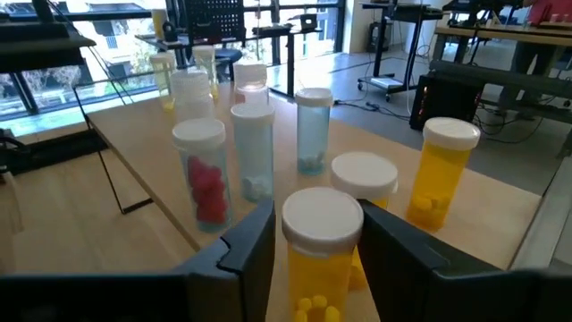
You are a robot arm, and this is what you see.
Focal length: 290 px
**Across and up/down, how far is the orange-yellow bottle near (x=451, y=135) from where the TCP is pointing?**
Needs 6.8 cm right and 1.7 cm up to point at the orange-yellow bottle near (x=451, y=135).

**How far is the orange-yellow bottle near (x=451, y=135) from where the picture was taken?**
Depth: 14.2 cm.

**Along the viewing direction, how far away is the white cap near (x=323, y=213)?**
Around 9.1 cm.

